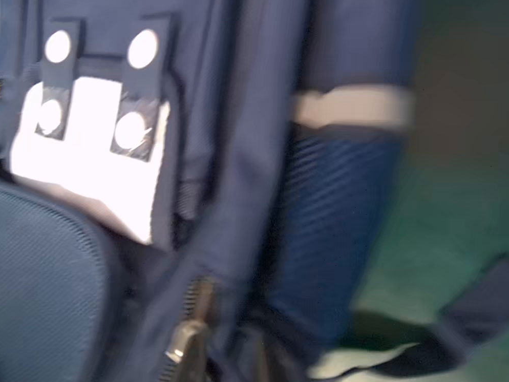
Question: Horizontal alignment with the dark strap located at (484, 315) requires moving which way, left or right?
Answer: Right.

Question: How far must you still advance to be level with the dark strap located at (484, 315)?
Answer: ~7.0 cm.

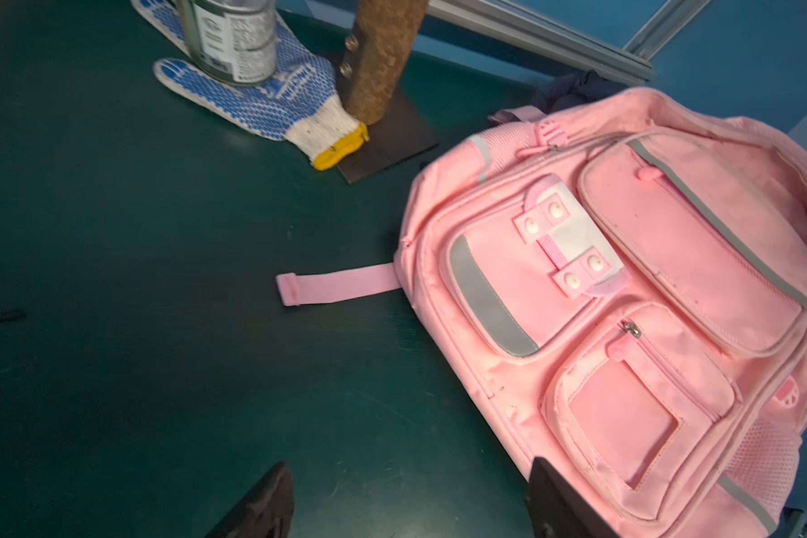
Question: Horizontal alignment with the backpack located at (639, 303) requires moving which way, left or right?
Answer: Right.

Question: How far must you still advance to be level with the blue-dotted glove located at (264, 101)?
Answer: ~24.1 cm.

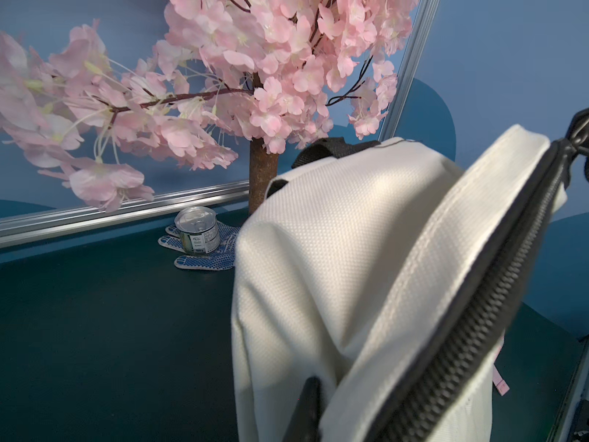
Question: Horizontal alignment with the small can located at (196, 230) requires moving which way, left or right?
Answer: Left.

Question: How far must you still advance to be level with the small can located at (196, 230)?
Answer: ~34.2 cm.

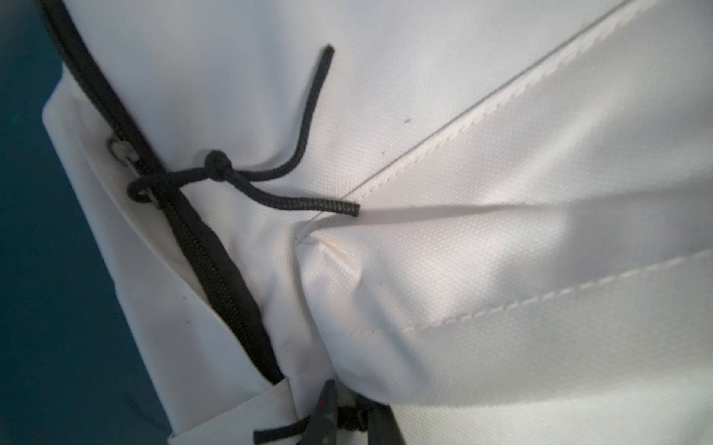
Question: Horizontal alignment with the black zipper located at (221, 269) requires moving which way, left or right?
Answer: Left.

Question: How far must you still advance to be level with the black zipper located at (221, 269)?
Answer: ~1.6 cm.

